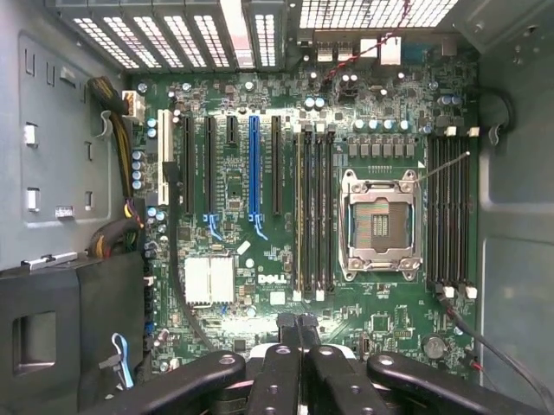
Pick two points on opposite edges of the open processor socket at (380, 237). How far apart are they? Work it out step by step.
Physical size ~ 8.3 cm
Edges: (380, 180), (380, 271)
Apparent size = 271 - 180 = 91 px
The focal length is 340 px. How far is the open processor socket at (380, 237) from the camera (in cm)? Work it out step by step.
Distance = focal length * physical size / apparent size = 340 * 8.3 / 91 = 31.0 cm
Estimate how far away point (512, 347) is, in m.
0.270
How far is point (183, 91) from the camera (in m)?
0.318
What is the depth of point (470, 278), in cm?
31.4
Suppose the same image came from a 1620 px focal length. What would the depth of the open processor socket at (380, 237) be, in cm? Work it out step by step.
Distance = focal length * physical size / apparent size = 1620 * 8.3 / 91 = 147.8 cm
